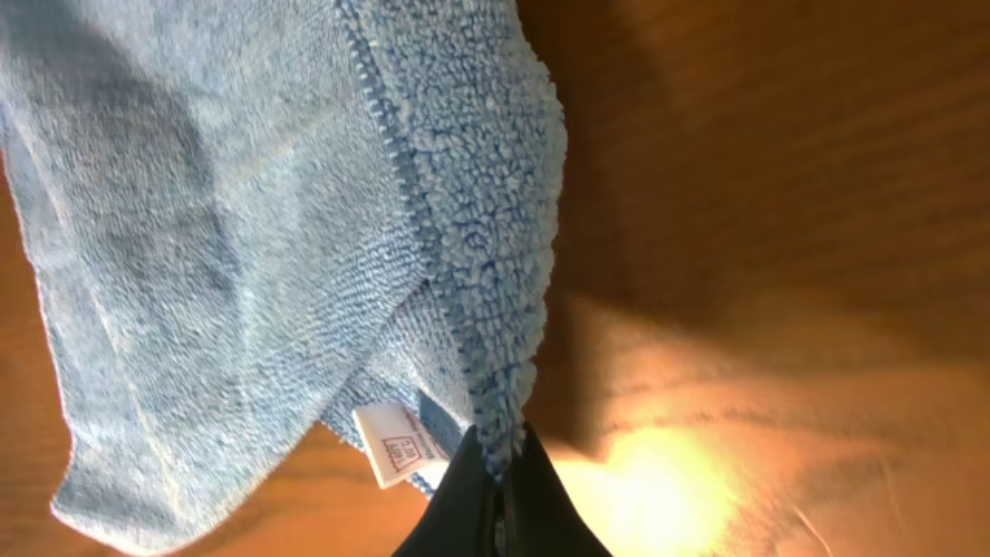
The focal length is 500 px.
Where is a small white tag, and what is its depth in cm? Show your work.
Pixel: (390, 446)
Edges: (369, 457), (428, 435)
Size in the image = sqrt((428 - 369)^2 + (457 - 435)^2) = 63 px
Physical size: about 1.6 cm
Distance from the camera = focal length * physical size / size in the image = 500 * 1.6 / 63 = 12.7 cm
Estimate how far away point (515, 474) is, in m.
0.07
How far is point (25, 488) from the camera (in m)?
0.24
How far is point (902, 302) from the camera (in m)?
0.10
